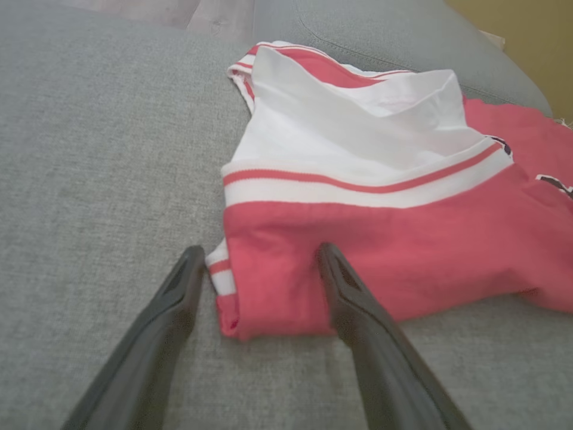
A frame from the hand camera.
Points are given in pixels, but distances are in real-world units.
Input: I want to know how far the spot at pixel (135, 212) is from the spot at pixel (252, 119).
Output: 76 mm
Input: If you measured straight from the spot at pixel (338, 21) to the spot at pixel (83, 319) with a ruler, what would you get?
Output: 531 mm
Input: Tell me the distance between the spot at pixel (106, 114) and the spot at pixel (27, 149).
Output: 38 mm
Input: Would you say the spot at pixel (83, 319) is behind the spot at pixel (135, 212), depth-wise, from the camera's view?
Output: no
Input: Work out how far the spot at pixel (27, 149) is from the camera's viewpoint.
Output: 107 mm
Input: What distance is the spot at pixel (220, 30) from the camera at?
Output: 1189 mm
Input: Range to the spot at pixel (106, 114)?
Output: 133 mm
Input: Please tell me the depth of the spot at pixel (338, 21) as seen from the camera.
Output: 469 mm
